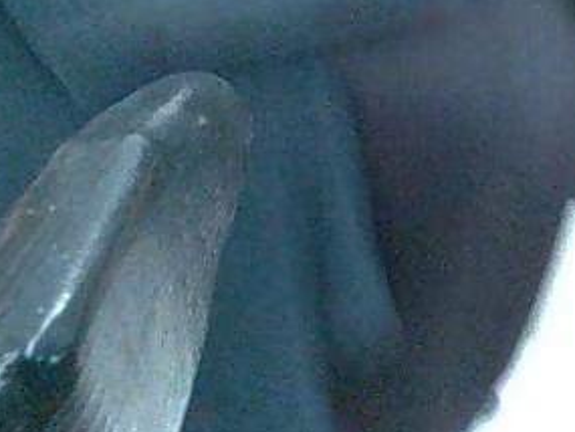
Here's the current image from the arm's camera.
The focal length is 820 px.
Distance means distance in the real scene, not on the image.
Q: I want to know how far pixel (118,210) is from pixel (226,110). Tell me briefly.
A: Straight line: 1.2 inches.
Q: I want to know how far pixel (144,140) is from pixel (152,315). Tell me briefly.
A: Straight line: 0.6 inches.
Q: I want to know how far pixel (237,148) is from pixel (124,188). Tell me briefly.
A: Straight line: 1.2 inches.
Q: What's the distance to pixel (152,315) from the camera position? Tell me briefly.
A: Around 2.8 inches.
